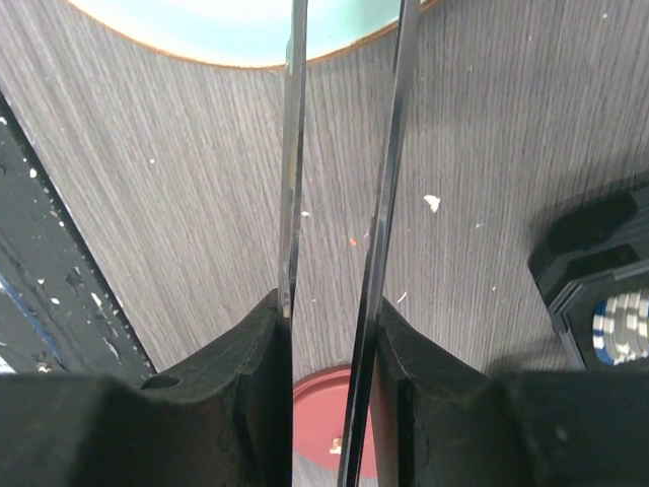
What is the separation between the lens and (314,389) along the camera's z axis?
0.985 feet

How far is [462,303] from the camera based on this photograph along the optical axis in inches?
9.88

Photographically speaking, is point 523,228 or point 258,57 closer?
point 258,57

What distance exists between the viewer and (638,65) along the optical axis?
16.6 centimetres

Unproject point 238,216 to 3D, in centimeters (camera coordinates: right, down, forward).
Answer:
(-4.4, -1.4, 22.8)

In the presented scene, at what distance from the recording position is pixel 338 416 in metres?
0.315

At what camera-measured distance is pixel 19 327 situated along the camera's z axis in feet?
0.970

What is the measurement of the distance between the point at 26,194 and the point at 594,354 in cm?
28.8

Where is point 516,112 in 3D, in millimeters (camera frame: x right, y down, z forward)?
(81, -55, 182)

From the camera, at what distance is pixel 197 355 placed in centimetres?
9.0

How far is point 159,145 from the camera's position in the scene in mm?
208

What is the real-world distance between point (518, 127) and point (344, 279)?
0.118m

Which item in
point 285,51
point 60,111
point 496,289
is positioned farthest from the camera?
point 496,289

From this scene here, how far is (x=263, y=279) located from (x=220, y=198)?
0.056 m

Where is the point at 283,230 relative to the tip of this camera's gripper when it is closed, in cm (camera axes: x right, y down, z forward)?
(-2.1, -2.6, 7.8)

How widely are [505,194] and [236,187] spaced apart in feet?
0.425

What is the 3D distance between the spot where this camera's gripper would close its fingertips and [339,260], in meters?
0.092

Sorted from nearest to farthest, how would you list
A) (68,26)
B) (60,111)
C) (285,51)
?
(285,51), (68,26), (60,111)

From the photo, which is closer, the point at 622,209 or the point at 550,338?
the point at 622,209

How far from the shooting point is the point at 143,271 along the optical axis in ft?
0.849

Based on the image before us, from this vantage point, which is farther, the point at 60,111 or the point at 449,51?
the point at 60,111

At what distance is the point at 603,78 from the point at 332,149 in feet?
0.373

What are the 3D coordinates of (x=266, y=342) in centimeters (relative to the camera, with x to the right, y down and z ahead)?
(-1.3, 2.2, 9.6)

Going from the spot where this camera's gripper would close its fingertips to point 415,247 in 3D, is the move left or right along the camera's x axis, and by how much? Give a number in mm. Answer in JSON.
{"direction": "right", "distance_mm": 47}

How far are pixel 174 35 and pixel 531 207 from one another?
0.171 metres

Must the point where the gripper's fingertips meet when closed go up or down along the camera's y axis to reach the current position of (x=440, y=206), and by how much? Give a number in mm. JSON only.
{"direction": "up", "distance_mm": 38}

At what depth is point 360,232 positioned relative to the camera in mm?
227
